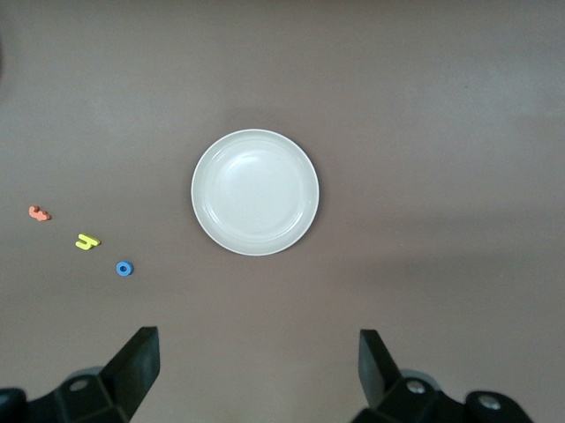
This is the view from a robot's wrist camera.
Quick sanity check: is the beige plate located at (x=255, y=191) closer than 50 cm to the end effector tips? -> Yes.
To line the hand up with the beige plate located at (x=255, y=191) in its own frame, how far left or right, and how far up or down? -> 3.2 cm left / 4.8 cm up.
